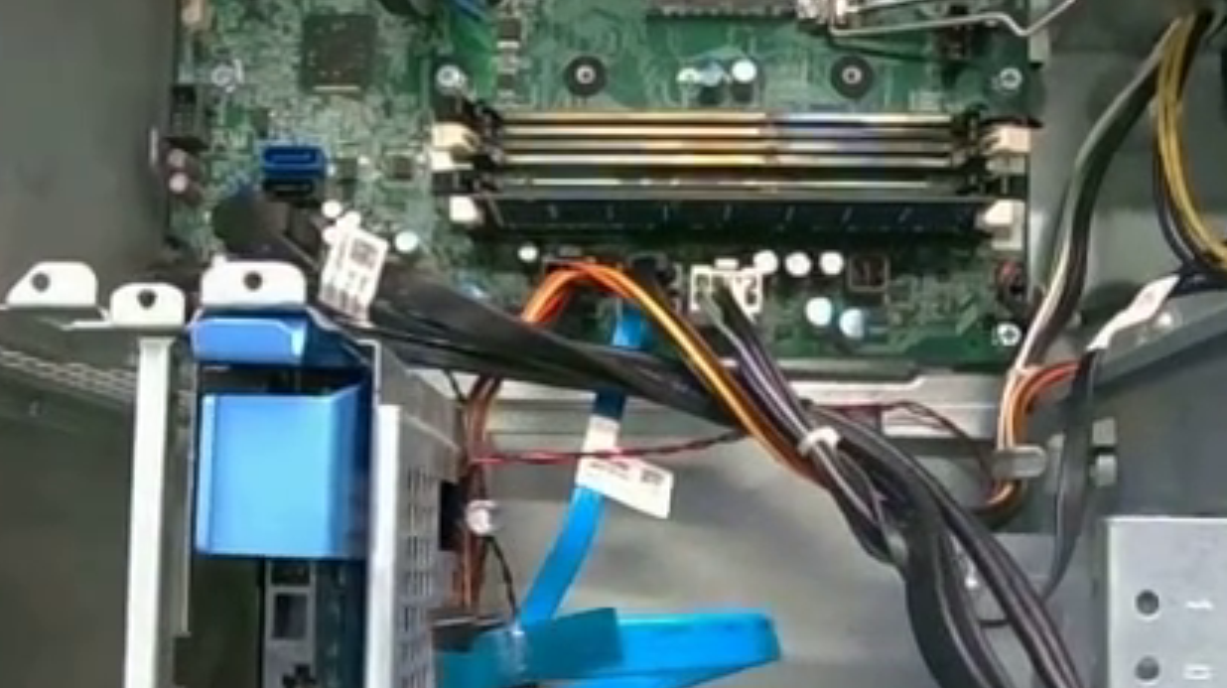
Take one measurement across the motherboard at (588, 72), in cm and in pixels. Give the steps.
Physical span ≈ 24.3 cm
Edges: (180, 72), (1031, 72)
Span in pixels = 1031 - 180 = 851 px
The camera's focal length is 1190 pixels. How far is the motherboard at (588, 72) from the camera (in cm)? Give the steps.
Depth = focal length * physical span / span in pixels = 1190 * 24.3 / 851 = 34.0 cm
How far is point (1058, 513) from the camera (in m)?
0.26
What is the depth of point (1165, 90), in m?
0.30
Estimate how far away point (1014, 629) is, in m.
0.23
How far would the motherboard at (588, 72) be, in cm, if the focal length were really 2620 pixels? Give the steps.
Depth = focal length * physical span / span in pixels = 2620 * 24.3 / 851 = 74.8 cm
